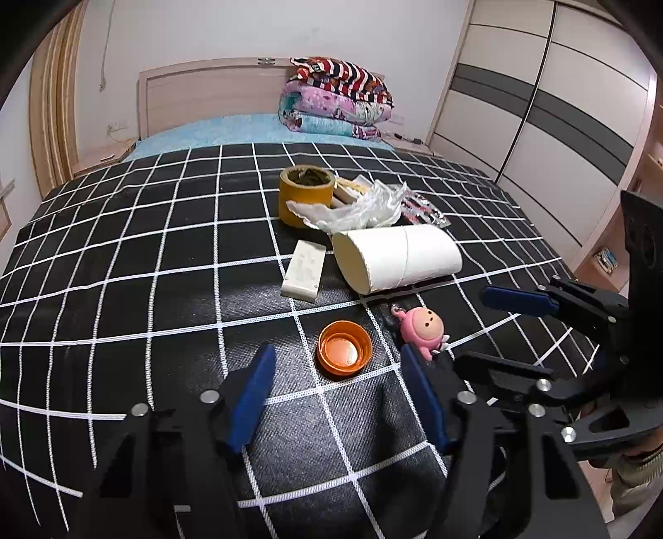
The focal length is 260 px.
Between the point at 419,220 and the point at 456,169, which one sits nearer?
the point at 419,220

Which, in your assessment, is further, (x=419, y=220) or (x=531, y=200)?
(x=531, y=200)

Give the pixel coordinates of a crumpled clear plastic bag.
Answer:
(356, 210)

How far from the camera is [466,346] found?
0.17 metres

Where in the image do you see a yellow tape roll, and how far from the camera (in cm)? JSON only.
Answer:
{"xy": [306, 193], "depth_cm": 19.1}

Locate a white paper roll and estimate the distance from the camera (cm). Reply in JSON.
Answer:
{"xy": [394, 259], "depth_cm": 16.8}

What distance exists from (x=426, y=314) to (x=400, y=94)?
2202 millimetres

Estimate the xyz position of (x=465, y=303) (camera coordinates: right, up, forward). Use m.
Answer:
(0.109, -0.017, 0.198)

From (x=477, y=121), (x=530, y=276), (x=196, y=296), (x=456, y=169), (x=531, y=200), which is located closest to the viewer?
(x=196, y=296)

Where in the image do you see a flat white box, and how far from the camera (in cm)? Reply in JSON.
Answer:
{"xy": [303, 270], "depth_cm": 17.7}

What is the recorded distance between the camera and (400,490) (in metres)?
0.10

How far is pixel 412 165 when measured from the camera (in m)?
0.39

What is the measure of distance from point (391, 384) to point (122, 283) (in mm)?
200

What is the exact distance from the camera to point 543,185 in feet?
3.92

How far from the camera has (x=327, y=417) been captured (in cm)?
12.0

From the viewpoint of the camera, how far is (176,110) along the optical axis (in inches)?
46.06

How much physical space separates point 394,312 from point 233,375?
0.344 ft

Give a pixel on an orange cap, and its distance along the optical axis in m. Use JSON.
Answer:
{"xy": [344, 347], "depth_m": 0.144}

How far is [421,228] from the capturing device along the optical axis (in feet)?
0.67

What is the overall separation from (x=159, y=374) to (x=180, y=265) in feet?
0.28

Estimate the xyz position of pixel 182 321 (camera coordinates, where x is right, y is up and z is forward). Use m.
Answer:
(-0.096, -0.024, 0.135)

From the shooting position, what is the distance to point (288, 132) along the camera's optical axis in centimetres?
122.4
